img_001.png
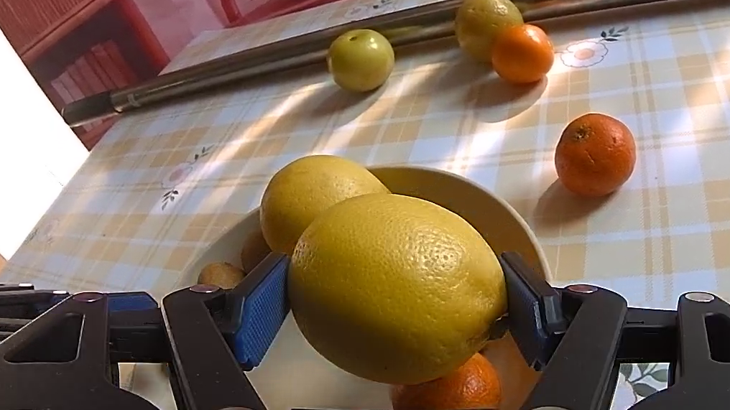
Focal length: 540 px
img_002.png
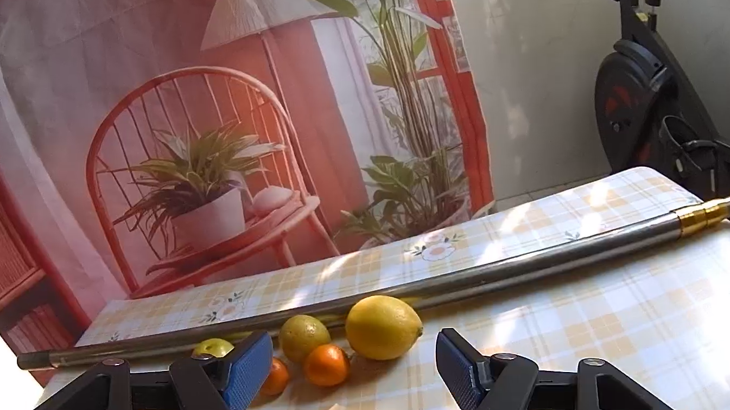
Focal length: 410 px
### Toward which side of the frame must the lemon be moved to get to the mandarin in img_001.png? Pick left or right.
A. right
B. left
A

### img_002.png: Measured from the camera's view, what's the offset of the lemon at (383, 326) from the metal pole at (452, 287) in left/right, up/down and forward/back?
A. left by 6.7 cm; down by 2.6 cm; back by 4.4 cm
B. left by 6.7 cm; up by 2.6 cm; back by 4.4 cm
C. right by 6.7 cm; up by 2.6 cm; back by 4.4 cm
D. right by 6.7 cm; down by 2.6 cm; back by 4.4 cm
A

